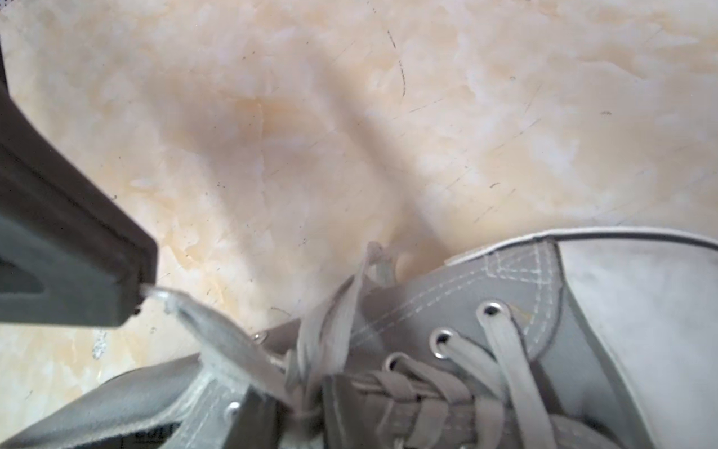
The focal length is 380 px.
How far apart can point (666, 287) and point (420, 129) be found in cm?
11.2

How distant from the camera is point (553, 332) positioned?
12.1cm

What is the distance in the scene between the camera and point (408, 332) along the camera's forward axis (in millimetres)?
127

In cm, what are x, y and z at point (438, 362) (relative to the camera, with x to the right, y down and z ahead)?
(2.3, 3.8, 12.4)

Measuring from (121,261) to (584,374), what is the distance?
0.120 metres

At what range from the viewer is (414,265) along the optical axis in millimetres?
176

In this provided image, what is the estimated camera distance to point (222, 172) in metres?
0.212

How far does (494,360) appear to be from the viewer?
0.122 metres

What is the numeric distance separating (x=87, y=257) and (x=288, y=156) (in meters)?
0.153

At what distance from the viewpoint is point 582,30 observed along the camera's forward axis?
0.667 feet

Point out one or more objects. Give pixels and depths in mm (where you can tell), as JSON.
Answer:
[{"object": "white toe cap", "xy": [629, 329], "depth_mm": 118}, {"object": "pale grey lace", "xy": [215, 332]}]

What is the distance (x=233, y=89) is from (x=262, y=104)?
1.09 inches

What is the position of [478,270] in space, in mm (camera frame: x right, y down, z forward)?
(37, 13, 132)

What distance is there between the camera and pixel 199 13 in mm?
271

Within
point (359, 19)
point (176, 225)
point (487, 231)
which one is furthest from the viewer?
point (359, 19)

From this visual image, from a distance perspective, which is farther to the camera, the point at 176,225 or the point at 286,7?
the point at 286,7

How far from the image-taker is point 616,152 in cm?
17.9

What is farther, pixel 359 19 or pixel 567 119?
pixel 359 19
